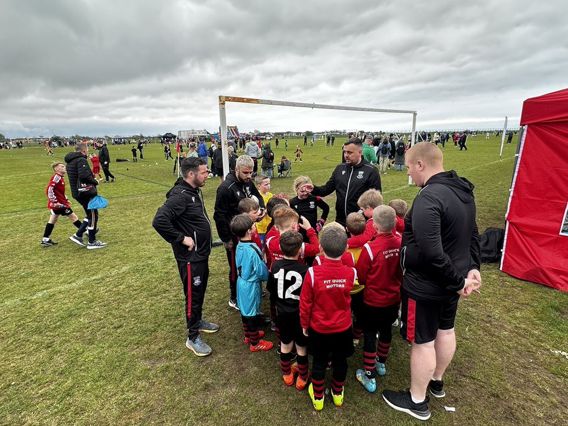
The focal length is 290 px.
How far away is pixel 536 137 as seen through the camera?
14.4ft

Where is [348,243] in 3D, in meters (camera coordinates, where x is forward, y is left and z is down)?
(3.15, -0.71, 0.33)

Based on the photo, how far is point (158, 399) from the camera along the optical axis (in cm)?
282

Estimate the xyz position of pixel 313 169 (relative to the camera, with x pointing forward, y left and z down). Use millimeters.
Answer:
(19058, -2018, -2862)

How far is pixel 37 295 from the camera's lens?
470cm

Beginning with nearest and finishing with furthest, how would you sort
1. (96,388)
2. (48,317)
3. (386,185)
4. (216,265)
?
(96,388) → (48,317) → (216,265) → (386,185)

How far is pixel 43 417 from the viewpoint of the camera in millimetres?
2679

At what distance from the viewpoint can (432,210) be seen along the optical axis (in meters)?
2.11

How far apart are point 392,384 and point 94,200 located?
6.67m

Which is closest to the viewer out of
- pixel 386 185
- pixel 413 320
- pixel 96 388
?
pixel 413 320

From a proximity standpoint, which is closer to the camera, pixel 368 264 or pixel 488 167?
pixel 368 264

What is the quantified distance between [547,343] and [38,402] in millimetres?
5425

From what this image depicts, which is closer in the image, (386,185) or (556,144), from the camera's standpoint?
(556,144)

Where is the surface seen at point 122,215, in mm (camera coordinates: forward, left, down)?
(9242, 5021, 75)

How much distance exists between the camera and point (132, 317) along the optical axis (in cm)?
411

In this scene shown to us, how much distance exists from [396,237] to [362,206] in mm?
886

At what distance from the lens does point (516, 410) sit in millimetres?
2547

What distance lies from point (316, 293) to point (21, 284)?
212 inches

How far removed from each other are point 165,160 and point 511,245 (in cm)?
2740

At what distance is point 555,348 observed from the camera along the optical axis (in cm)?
322

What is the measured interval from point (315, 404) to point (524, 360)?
7.78ft

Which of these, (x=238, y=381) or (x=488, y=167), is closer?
(x=238, y=381)

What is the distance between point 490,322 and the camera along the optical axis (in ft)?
12.2
